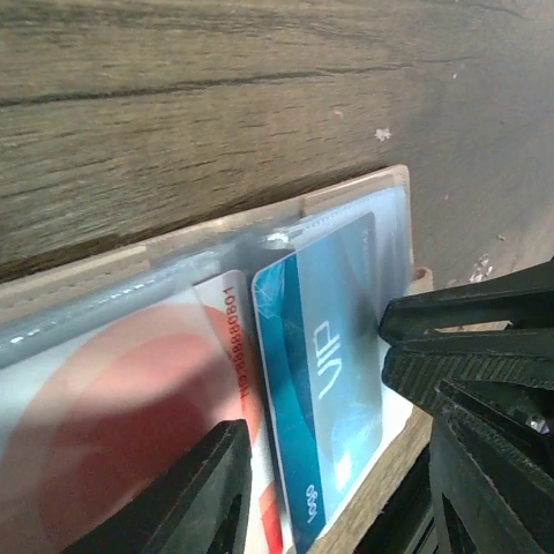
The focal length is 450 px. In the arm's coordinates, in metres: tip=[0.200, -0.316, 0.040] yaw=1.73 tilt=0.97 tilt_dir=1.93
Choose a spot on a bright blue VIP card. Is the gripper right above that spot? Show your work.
Bright blue VIP card: at (316, 317)
Spot straight below the gripper: (264, 413)
Offset right in the image ≈ 0.020 m
Offset up in the image ≈ 0.018 m
Image right, in the arm's axes = (cos(yaw), sin(yaw)) = (cos(1.73), sin(1.73)) = (-0.159, 0.987)
Image up, in the arm's axes = (-sin(yaw), cos(yaw)) = (-0.987, -0.159)
Move = offset right × image right + offset up × image up = 0.020 × (-0.159, 0.987) + 0.018 × (-0.987, -0.159) = (-0.021, 0.017) m
New position = tip + move = (0.200, -0.316) + (-0.021, 0.017) = (0.179, -0.299) m
Length of the move = √((-0.021)² + 0.017²) = 0.027 m
Lined up (within 0.02 m)? 0.027 ≥ 0.02, so no
